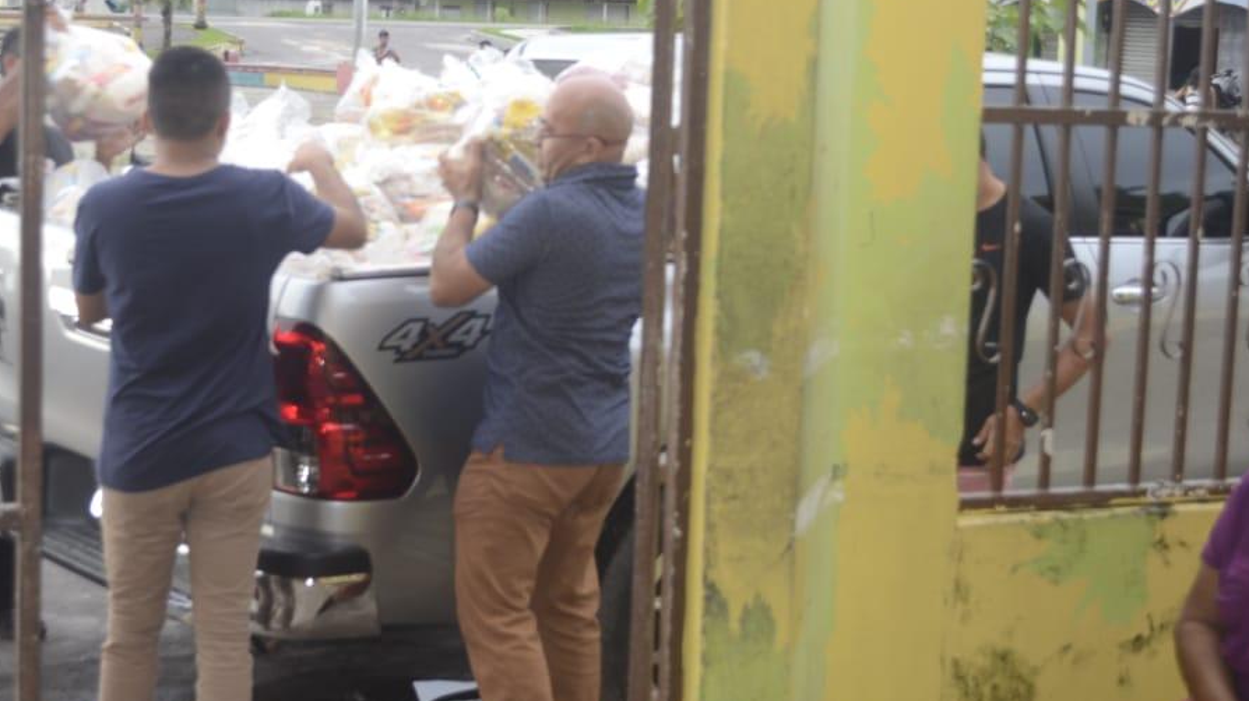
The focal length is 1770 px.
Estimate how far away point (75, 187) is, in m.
5.12
